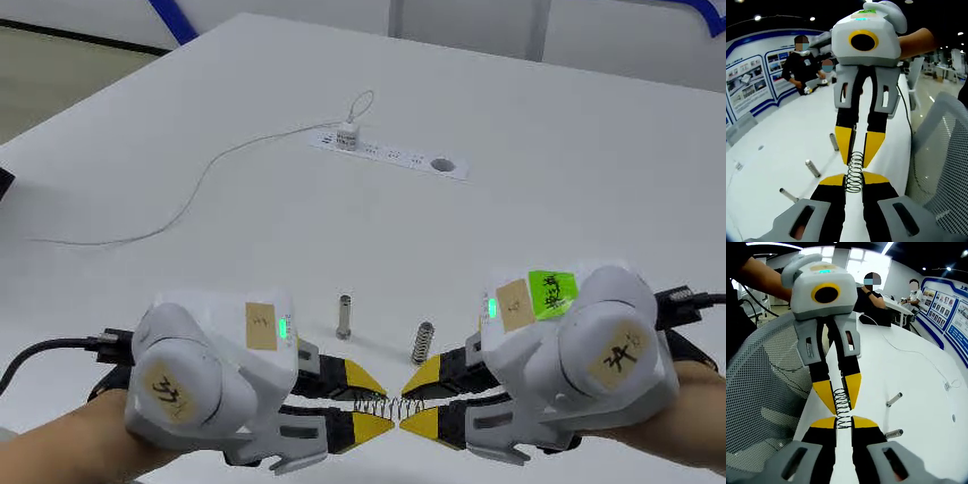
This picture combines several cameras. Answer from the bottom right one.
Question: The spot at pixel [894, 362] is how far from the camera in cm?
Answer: 38.6

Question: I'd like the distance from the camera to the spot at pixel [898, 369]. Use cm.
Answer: 36.5

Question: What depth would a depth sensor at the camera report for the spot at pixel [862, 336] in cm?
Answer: 47.2

